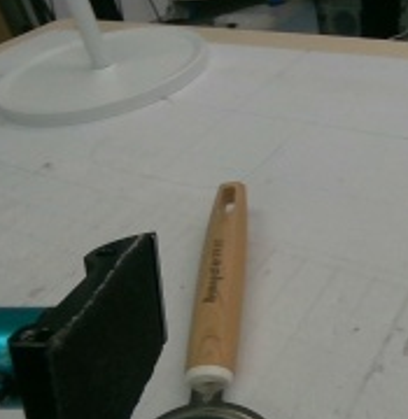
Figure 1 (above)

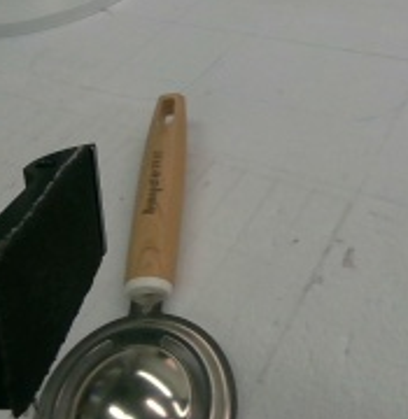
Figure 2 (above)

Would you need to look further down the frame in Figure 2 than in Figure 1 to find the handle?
No.
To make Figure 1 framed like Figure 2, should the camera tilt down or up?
Down.
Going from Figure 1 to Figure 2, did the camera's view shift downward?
Yes.
